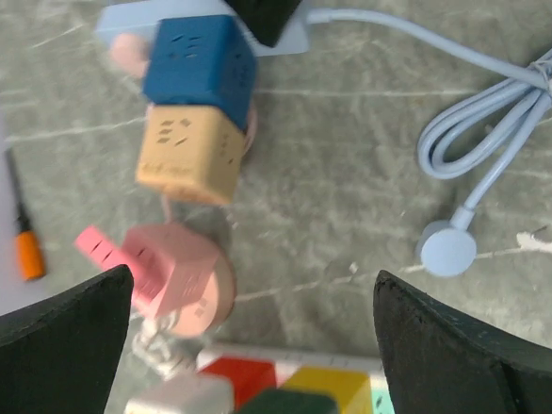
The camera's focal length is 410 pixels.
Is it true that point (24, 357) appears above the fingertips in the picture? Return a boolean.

False.

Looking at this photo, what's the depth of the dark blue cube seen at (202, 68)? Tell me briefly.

It's about 26.9 centimeters away.

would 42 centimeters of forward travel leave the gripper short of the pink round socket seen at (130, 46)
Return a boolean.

false

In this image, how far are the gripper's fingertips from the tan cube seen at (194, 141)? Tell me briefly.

15.0 centimeters from the fingertips.

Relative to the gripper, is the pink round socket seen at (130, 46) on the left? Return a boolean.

true

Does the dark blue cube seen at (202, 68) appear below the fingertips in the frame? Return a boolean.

False.

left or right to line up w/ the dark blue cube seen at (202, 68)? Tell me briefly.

Should be left.

